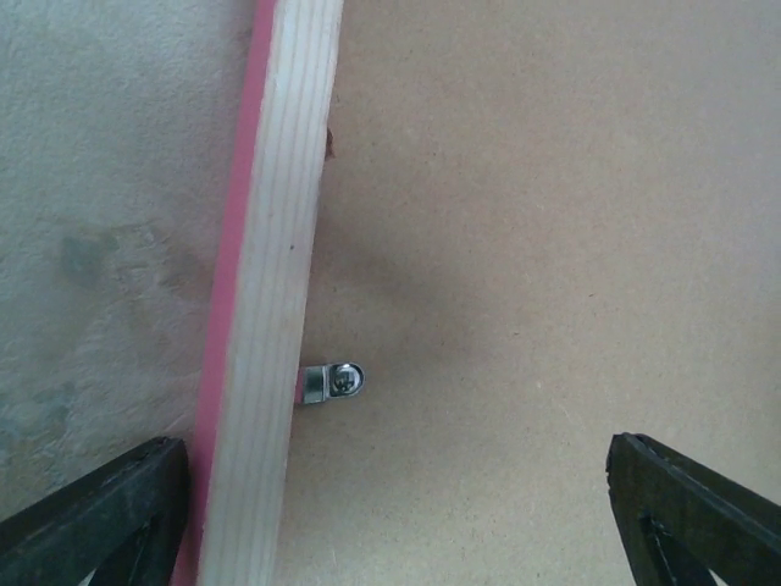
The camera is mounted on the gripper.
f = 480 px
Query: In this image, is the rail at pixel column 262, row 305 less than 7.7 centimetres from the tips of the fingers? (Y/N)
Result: Y.
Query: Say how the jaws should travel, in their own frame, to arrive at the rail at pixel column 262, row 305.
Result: 2.7 centimetres to the left / 3.0 centimetres up / 1.1 centimetres forward.
